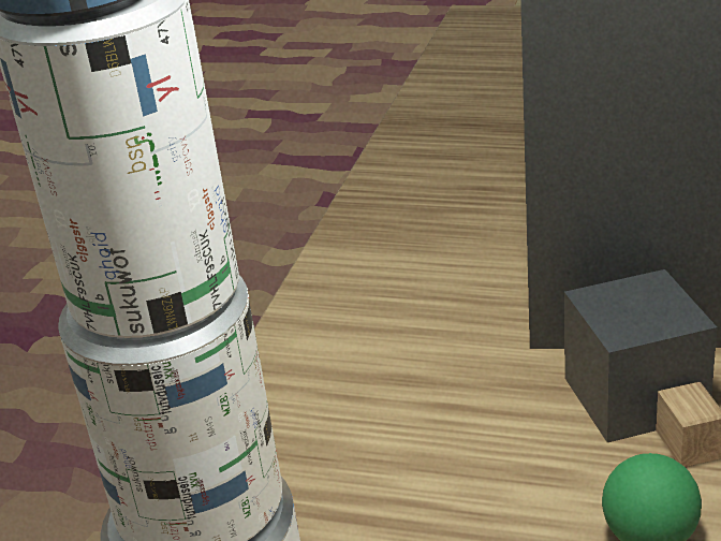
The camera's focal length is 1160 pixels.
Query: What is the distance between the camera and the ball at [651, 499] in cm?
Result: 48.7
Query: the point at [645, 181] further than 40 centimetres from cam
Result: yes
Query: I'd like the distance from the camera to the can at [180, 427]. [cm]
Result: 44.6
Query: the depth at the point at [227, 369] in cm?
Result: 44.7
